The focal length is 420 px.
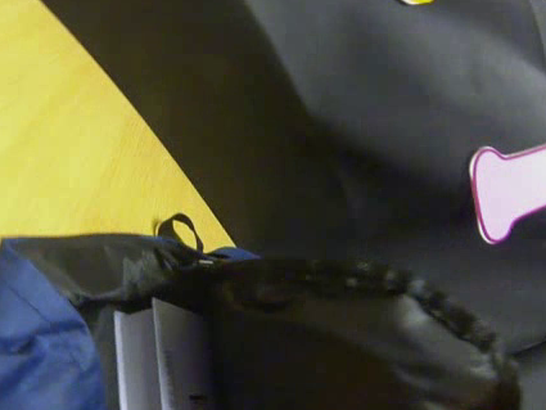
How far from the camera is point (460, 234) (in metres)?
0.610

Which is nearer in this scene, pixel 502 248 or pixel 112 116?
pixel 112 116

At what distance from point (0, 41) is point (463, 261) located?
725 millimetres

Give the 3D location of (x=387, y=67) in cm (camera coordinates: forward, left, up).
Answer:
(43.5, -13.7, 18.4)

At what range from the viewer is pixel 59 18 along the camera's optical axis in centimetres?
37.6

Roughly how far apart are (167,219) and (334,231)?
27.9 cm

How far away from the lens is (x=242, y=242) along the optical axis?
0.682m

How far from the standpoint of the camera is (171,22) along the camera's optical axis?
39.9 centimetres

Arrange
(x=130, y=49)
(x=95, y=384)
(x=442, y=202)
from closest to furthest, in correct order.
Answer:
(x=95, y=384) → (x=130, y=49) → (x=442, y=202)

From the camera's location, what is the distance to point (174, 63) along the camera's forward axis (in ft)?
1.434

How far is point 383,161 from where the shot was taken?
0.523 meters

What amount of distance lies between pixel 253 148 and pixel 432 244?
336mm

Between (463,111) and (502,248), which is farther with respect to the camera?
(502,248)

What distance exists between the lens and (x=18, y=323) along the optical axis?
0.519 feet

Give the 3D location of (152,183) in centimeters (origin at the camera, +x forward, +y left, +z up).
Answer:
(46.2, 13.9, 3.2)

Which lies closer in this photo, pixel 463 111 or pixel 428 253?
pixel 463 111

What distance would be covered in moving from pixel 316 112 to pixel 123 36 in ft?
0.788

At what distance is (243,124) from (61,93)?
22.6 centimetres

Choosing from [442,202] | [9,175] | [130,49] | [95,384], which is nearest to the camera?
[95,384]

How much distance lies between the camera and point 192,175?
0.576 m

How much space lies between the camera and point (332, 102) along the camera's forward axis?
0.465 metres

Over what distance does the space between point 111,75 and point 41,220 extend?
267 mm

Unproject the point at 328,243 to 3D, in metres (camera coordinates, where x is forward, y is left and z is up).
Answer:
(0.661, -0.091, -0.068)
